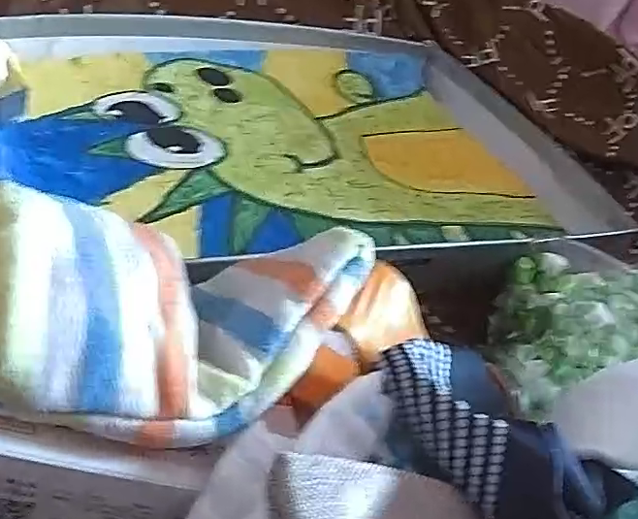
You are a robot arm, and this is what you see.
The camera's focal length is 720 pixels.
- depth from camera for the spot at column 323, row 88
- 51.6 centimetres
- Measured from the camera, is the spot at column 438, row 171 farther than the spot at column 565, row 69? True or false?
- false
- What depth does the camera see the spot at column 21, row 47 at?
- 42.1 centimetres
